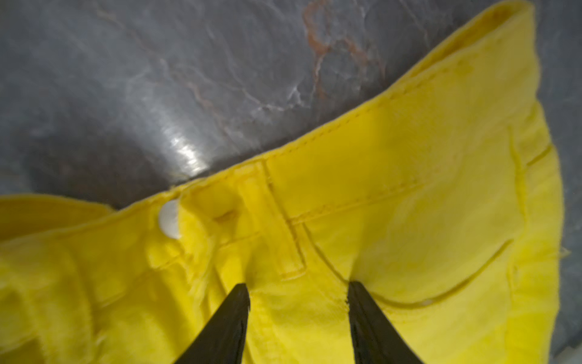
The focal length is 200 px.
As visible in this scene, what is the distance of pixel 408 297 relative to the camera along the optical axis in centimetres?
10.0

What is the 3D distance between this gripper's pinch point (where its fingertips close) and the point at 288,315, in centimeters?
1.5

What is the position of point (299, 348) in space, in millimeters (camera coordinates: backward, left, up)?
(-108, -4, -84)

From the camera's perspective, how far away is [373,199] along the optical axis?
8.8 centimetres

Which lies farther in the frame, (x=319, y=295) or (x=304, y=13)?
(x=319, y=295)

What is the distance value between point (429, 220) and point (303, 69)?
81mm

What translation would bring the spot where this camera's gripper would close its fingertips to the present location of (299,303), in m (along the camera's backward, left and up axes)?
(-0.004, -0.003, -0.006)

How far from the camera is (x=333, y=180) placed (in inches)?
3.50

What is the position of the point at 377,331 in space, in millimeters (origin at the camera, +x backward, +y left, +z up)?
(-66, -27, -46)

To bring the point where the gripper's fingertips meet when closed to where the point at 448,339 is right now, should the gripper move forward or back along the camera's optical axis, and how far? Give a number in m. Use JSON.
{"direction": "forward", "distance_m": 0.020}

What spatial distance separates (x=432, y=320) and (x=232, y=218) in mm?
114

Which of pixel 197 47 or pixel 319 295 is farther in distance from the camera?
pixel 319 295

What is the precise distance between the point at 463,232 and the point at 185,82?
0.135 m

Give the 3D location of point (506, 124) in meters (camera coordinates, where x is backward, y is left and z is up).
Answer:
(-0.082, -0.086, 0.021)

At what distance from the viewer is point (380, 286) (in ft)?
0.321

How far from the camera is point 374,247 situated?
93mm

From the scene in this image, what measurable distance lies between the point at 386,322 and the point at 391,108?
74 millimetres

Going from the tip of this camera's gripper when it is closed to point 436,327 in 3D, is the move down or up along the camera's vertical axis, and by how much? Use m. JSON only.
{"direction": "down", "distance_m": 0.024}

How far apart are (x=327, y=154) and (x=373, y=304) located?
2.28 inches

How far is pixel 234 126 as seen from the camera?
0.088m

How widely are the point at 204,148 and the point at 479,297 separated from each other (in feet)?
0.509

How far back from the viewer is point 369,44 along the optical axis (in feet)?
0.260

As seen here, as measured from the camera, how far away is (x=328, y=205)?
0.295ft

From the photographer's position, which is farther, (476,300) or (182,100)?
(476,300)

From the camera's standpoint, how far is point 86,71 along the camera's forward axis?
0.256 feet
